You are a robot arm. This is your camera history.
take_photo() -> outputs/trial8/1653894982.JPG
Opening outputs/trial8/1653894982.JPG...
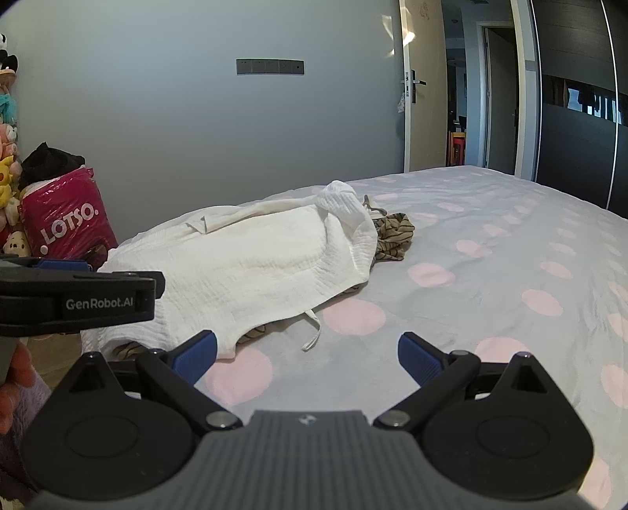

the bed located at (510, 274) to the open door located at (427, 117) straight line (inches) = 79.7
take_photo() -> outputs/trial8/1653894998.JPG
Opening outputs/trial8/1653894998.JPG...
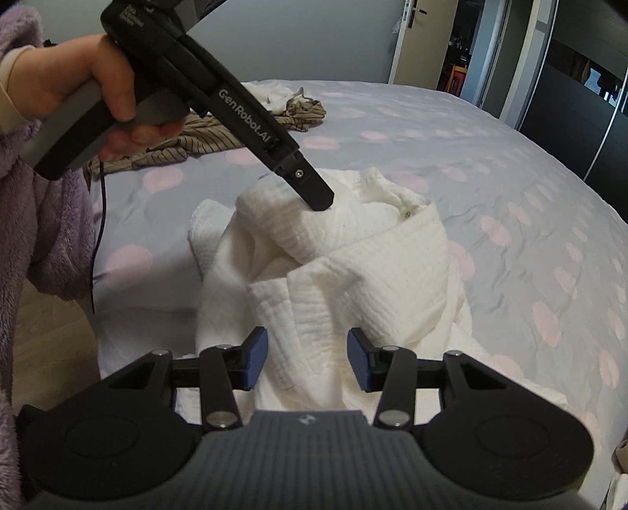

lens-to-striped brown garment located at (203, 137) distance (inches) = 15.4
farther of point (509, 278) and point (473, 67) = point (473, 67)
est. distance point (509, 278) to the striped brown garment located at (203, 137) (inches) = 18.1
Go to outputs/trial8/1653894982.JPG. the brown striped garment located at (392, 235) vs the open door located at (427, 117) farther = open door
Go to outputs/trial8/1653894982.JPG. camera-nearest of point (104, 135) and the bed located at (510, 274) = bed located at (510, 274)
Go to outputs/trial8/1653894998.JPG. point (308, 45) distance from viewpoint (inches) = 56.4
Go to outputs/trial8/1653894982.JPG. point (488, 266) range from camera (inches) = 15.7
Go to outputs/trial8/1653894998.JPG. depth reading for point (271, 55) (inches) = 54.9
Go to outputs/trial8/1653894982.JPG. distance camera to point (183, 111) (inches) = 47.5
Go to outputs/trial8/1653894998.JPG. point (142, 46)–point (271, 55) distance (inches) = 68.4
